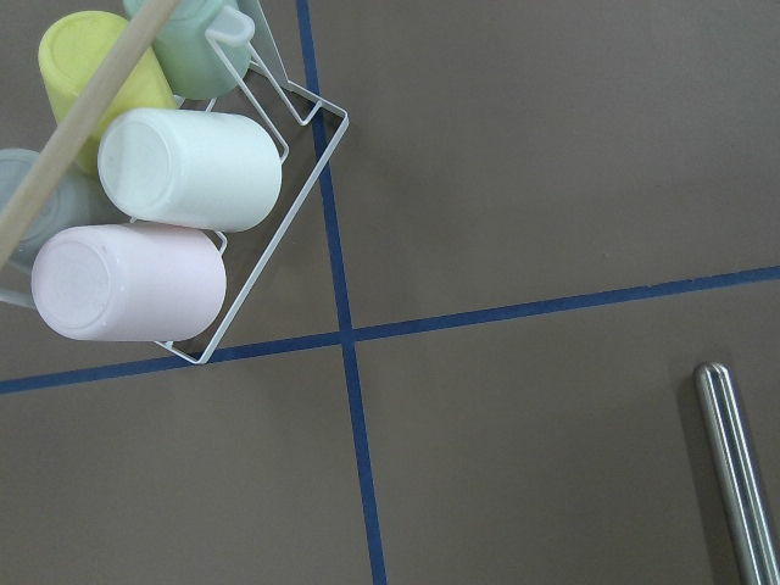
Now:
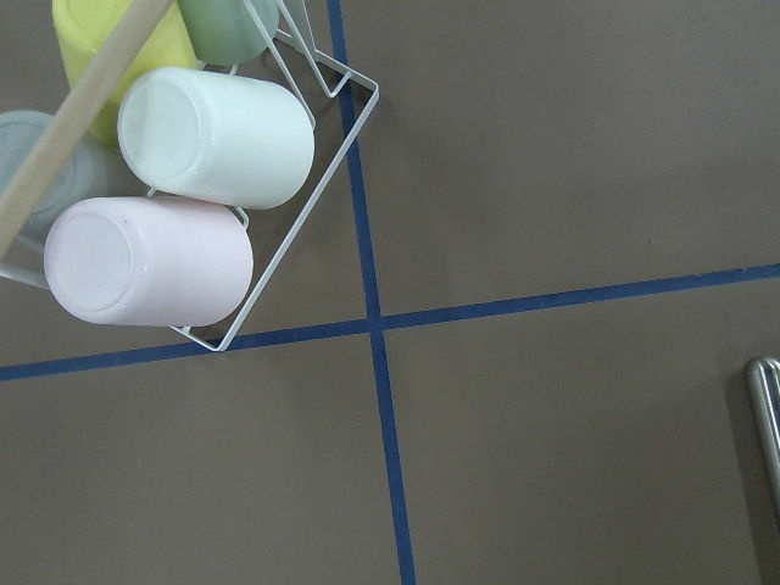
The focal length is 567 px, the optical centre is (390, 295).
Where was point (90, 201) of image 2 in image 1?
[72, 230]
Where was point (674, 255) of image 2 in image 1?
[627, 267]
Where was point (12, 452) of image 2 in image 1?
[7, 462]
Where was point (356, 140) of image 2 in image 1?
[327, 165]
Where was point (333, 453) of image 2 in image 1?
[308, 459]
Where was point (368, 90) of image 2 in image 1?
[339, 118]
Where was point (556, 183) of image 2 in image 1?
[515, 202]
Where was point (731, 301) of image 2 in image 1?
[681, 310]
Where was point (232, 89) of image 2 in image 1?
[200, 126]
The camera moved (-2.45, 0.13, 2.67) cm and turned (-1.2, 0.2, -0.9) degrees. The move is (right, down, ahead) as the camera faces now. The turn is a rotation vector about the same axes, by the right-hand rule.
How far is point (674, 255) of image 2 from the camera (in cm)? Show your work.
Same point in image 1: (627, 267)
Lens distortion: small
Without the rotation = (627, 267) rotated by (1.2, -0.2, 0.9) degrees = (625, 259)
Shift in x = 625 - 674 = -49 px
Pixels from centre = 625 - 390 = 235 px
Depth = (focal length × move right - pixels from centre × move ahead) / shift = (567 × (-2.45) - 235 × 2.67) / (-49) = (-1389.15 - 627.45) / (-49) = -2016.6 / (-49) = 41.2 cm
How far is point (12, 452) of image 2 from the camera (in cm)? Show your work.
Same point in image 1: (7, 462)
Lens distortion: small
Without the rotation = (7, 462) rotated by (1.2, -0.2, 0.9) degrees = (4, 444)
Shift in x = 4 - 12 = -8 px, too small to triangulate
Estimated depth ≈ 39.8 cm
